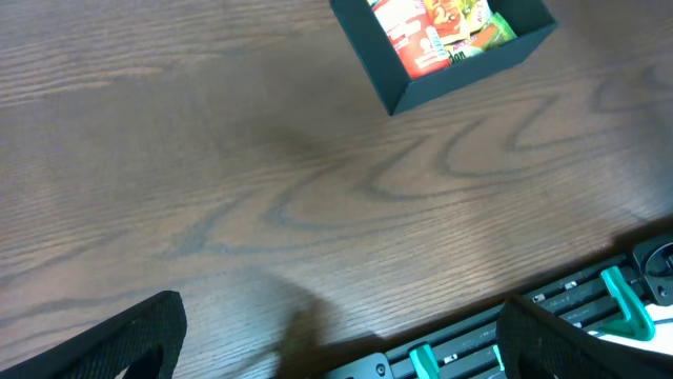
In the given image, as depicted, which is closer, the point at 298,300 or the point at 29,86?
the point at 298,300

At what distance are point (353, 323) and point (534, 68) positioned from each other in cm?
40.3

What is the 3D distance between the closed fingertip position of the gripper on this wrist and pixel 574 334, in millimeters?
56

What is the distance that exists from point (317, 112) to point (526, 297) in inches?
12.48

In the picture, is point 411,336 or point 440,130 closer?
point 411,336

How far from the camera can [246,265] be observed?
369 mm

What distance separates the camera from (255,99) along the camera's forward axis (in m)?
0.415

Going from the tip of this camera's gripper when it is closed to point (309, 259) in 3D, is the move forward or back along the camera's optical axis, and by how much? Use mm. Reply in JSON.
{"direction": "forward", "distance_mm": 280}

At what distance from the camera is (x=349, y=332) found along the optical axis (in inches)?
14.25

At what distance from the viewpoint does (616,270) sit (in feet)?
1.214

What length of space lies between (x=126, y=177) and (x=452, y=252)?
37.8cm

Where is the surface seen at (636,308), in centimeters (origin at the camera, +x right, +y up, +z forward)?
(31.0, -12.4, 35.2)

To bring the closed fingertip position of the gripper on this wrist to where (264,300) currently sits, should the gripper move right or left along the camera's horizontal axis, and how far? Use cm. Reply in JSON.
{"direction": "left", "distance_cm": 7.8}

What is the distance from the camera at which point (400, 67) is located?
36.2cm

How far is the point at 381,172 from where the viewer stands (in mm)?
405

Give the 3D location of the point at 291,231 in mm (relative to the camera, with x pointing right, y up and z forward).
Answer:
(-53, -46, 382)

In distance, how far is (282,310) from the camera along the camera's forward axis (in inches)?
14.24

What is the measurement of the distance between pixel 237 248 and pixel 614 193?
18.19 inches

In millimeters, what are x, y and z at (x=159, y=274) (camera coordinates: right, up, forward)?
(-191, -90, 360)

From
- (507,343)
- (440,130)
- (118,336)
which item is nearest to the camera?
(118,336)

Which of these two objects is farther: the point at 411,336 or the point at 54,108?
the point at 54,108

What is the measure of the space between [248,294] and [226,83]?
250mm

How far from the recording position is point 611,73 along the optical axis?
18.24 inches

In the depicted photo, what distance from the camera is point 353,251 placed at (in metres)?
0.382

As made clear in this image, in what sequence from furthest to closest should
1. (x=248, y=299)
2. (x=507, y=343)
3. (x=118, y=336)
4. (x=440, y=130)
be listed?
(x=440, y=130), (x=248, y=299), (x=507, y=343), (x=118, y=336)

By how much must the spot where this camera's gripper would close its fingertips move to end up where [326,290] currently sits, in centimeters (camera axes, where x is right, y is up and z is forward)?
(-1.3, -7.5, 27.4)

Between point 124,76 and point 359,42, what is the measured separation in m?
0.289
